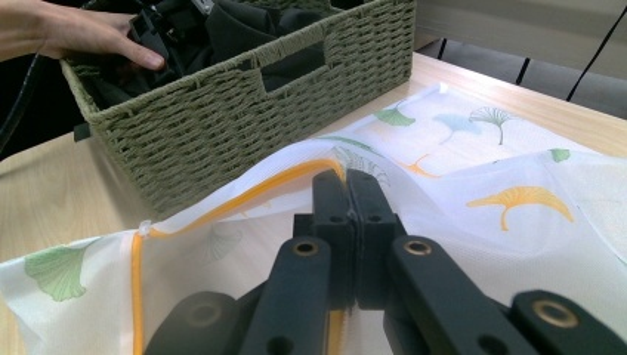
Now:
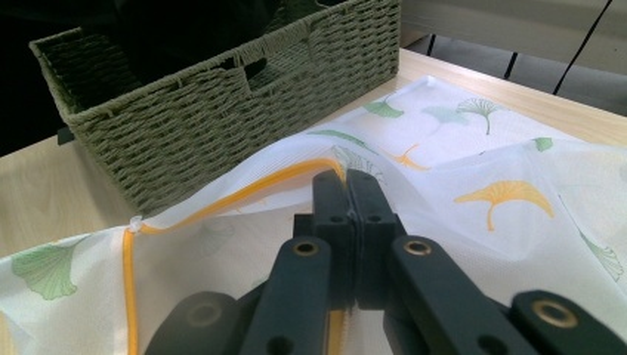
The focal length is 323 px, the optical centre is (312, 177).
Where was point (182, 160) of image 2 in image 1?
[197, 160]
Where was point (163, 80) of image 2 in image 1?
[182, 80]
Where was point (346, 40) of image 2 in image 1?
[362, 43]
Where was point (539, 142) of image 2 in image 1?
[555, 153]
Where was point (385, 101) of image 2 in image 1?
[396, 108]
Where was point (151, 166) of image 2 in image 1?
[167, 165]
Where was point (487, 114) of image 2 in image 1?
[500, 123]
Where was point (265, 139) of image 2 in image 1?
[278, 141]
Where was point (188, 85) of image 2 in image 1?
[206, 85]
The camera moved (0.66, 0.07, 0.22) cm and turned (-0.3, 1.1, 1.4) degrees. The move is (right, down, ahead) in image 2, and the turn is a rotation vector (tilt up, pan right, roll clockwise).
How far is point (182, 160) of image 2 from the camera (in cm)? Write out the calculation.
Same point in image 1: (197, 160)
Lens distortion: small
With the camera's turn undone = (197, 160) rotated by (0.3, -1.1, -1.4) degrees = (190, 161)
Parallax in x = 190 - 182 = 8 px, too small to triangulate
Depth by eye ≈ 30.4 cm
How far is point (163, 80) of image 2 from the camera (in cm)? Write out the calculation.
Same point in image 1: (182, 80)
Lens distortion: small
With the camera's turn undone = (182, 80) rotated by (0.3, -1.1, -1.4) degrees = (172, 81)
Parallax in x = 172 - 163 = 9 px, too small to triangulate
Depth by eye ≈ 26.2 cm
